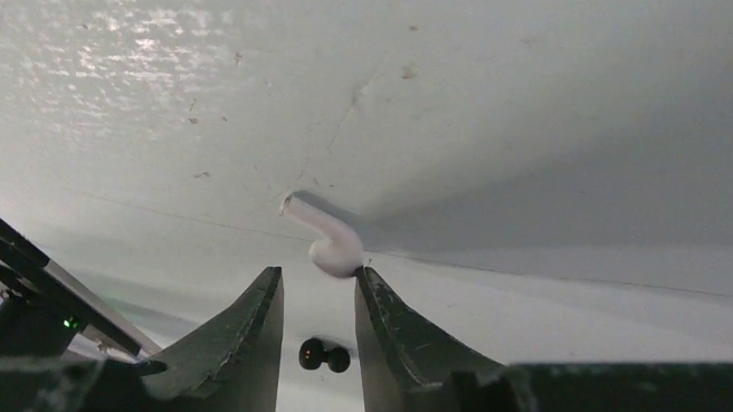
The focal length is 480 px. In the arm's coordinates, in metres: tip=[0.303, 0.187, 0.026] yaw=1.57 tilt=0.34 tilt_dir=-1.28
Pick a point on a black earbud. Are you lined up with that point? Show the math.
Black earbud: pixel (315, 353)
Where the gripper would land: (326, 257)
Error right in the picture: about -0.006 m
Error up in the picture: about -0.112 m
Picture right, in the arm's axes = (cos(yaw), sin(yaw)) = (cos(1.57), sin(1.57)) = (0.001, 1.000)
Picture up, in the arm's axes = (-sin(yaw), cos(yaw)) = (-1.000, 0.001)
Move = error right * picture right + error up * picture up = -0.006 * (0.001, 1.000) + (-0.112) * (-1.000, 0.001) = (0.112, -0.006) m
New position = tip + move = (0.303, 0.187) + (0.112, -0.006) = (0.415, 0.181) m
Distance to move = sqrt(0.112^2 + (-0.006)^2) = 0.112 m
Lined up (within 0.02 m)? 0.112 >= 0.02, so no
